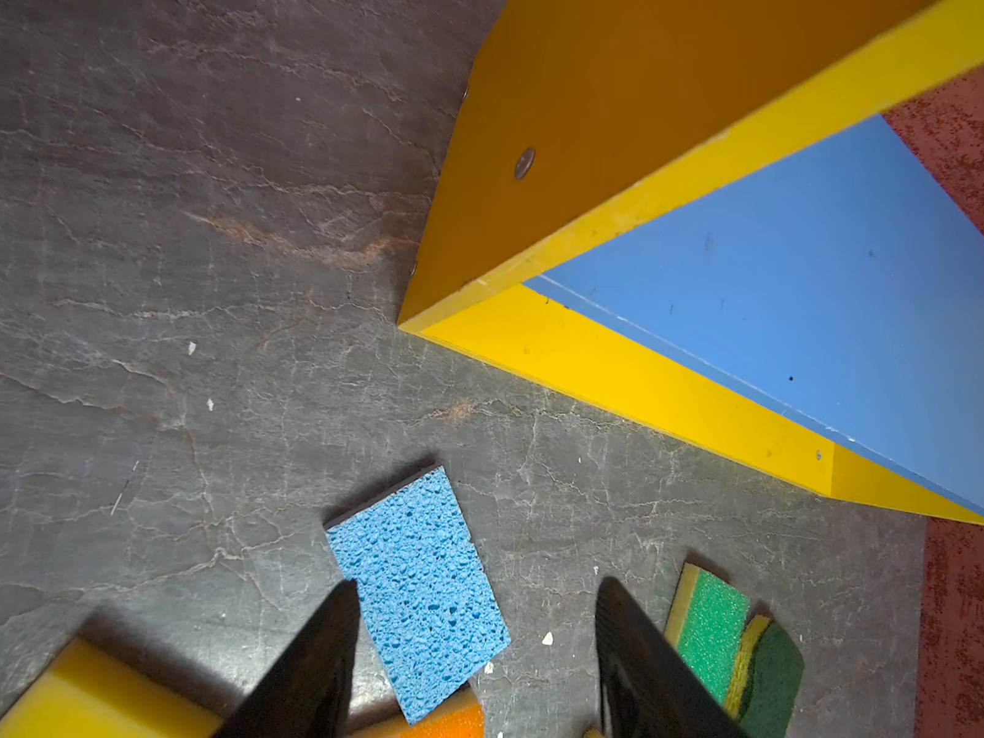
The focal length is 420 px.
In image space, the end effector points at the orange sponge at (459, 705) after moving down.
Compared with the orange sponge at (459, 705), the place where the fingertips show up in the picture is higher.
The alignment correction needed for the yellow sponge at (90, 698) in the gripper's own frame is 15.8 centimetres left and 10.3 centimetres down.
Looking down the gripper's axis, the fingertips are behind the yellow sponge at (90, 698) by 3.6 centimetres.
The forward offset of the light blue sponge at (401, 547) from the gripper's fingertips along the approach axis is 11.5 centimetres.
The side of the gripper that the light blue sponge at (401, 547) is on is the left.
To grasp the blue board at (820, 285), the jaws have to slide right.
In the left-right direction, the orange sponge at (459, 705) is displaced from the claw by 0.9 centimetres left.
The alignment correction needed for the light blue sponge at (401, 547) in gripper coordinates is 4.2 centimetres left and 11.2 centimetres down.
